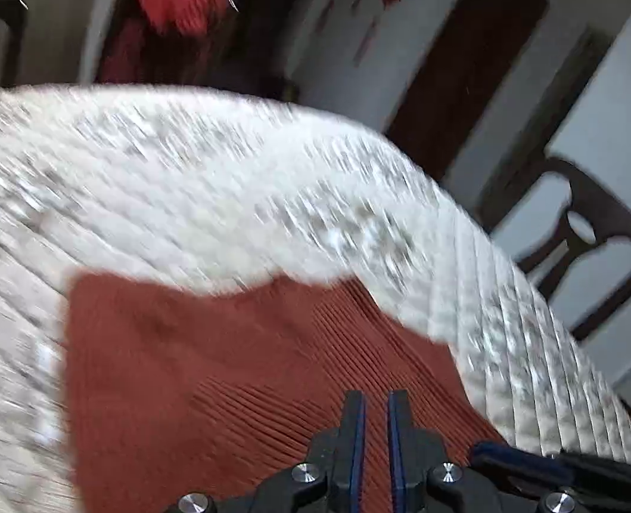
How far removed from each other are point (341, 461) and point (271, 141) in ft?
1.559

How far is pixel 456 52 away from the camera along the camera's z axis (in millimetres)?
2209

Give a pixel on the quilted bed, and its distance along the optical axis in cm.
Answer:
(80, 191), 28.4 cm

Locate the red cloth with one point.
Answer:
(170, 18)

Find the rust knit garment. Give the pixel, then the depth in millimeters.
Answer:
(236, 371), 163 millimeters

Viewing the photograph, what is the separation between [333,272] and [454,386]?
138mm

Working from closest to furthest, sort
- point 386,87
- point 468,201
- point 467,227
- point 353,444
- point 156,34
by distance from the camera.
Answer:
point 353,444, point 467,227, point 156,34, point 386,87, point 468,201

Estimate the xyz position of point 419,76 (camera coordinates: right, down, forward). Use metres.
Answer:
(0.654, -1.250, 2.220)

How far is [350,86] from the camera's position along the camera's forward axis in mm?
2587

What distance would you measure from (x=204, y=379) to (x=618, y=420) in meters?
0.443

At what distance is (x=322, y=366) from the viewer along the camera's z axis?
19.1cm

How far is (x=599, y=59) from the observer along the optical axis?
6.101ft

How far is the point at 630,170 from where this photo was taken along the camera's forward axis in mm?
1007

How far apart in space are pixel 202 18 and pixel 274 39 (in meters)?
2.848

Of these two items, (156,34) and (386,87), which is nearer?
(156,34)

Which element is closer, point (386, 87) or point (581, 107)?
point (581, 107)

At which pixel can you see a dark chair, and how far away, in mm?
[586,246], 630 mm

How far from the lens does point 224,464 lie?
0.132 m

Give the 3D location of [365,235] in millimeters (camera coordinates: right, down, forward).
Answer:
(52, -22, 381)

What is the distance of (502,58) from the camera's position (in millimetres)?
2384

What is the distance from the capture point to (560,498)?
0.170 ft
